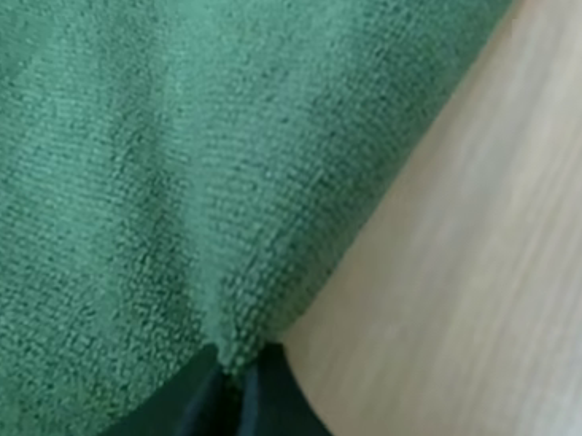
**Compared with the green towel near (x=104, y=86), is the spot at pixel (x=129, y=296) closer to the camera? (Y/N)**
Y

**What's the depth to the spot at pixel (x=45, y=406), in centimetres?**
I'd say 14.4 centimetres.

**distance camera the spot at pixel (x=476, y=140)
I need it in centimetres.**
The camera is 16.3 centimetres from the spot at pixel (x=476, y=140).

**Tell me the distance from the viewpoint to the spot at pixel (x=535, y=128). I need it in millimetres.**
The depth is 161 millimetres.

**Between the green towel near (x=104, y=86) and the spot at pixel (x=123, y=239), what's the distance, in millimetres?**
Estimated: 45 millimetres.

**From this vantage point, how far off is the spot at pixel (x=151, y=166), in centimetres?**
The depth is 15.2 centimetres.

